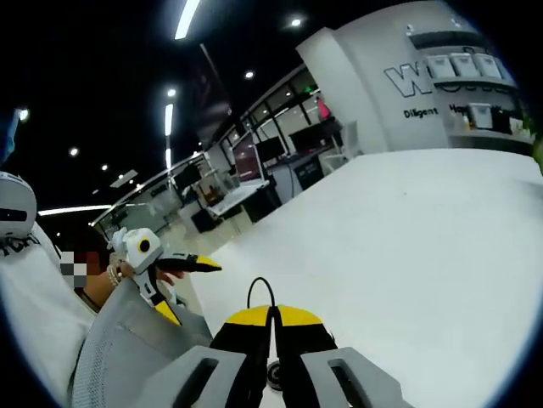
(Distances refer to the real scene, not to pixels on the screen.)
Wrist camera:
<question>How far is it from the spot at x=343, y=314 over to the spot at x=312, y=68?</question>
<answer>284.1 cm.</answer>
<question>Could you estimate how much farther the spot at x=210, y=158 is from the camera than the spot at x=134, y=264?</question>
<answer>479.4 cm.</answer>
<question>Camera-to-spot at x=211, y=332 range?</question>
<answer>27.3 cm.</answer>
